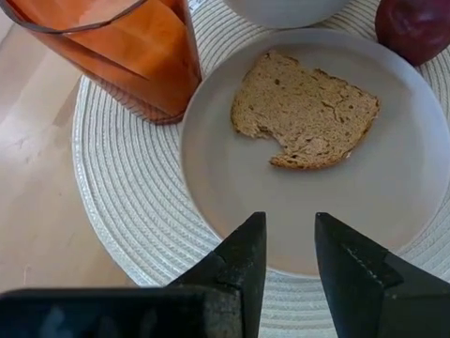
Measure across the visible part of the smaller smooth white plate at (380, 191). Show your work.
Actual size ≈ 18.1 cm
Edges: (186, 187), (441, 110)
Size in pixels = sqrt((441 - 186)^2 + (187 - 110)^2) = 266 px
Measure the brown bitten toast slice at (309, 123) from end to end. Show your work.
Actual size ≈ 9.6 cm
Edges: (240, 87), (354, 146)
Size in pixels = sqrt((354 - 240)^2 + (146 - 87)^2) = 128 px
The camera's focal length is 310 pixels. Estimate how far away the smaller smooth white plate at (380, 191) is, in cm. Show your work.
Distance = focal length * actual size / size in pixels = 310 * 18.1 / 266 = 21.1 cm
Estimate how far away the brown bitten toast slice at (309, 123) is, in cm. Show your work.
Distance = focal length * actual size / size in pixels = 310 * 9.6 / 128 = 23.2 cm
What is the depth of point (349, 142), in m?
0.21
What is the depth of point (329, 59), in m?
0.24
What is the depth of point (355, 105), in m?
0.22
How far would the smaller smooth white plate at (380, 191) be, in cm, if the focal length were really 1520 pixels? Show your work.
Distance = focal length * actual size / size in pixels = 1520 * 18.1 / 266 = 103.4 cm
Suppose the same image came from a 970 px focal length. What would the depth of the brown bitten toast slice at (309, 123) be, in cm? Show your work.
Distance = focal length * actual size / size in pixels = 970 * 9.6 / 128 = 72.8 cm
